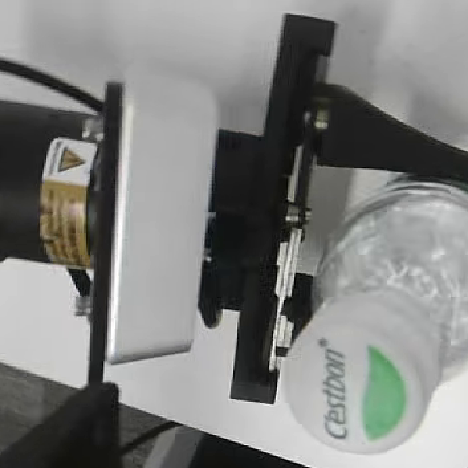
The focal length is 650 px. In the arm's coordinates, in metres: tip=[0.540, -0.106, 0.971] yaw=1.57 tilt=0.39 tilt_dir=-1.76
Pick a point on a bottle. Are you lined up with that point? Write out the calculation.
Bottle: at (415, 281)
Going straight down, the gripper lands at: (331, 382)
Error right in the picture ≈ 0.008 m
Error up in the picture ≈ 0.008 m
Picture right, in the arm's axes = (cos(yaw), sin(yaw)) = (cos(1.57), sin(1.57)) = (0.001, 1.000)
Picture up, in the arm's axes = (-sin(yaw), cos(yaw)) = (-1.000, 0.001)
Move = error right · picture right + error up · picture up = 0.008 · (0.001, 1.000) + 0.008 · (-1.000, 0.001) = (-0.008, 0.008) m
New position = tip + move = (0.540, -0.106) + (-0.008, 0.008) = (0.532, -0.098) m
Length of the move = √((-0.008)² + 0.008²) = 0.011 m
Lined up (within 0.02 m)? 0.011 < 0.02, so yes
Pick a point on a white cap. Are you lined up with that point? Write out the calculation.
White cap: at (362, 367)
Going straight down, the gripper lands at: (331, 382)
Error right in the picture ≈ 0.007 m
Error up in the picture ≈ 0.004 m
Picture right, in the arm's axes = (cos(yaw), sin(yaw)) = (cos(1.57), sin(1.57)) = (0.001, 1.000)
Picture up, in the arm's axes = (-sin(yaw), cos(yaw)) = (-1.000, 0.001)
Move = error right · picture right + error up · picture up = 0.007 · (0.001, 1.000) + 0.004 · (-1.000, 0.001) = (-0.004, 0.007) m
New position = tip + move = (0.540, -0.106) + (-0.004, 0.007) = (0.536, -0.099) m
Length of the move = √((-0.004)² + 0.007²) = 0.008 m
Lined up (within 0.02 m)? 0.008 < 0.02, so yes
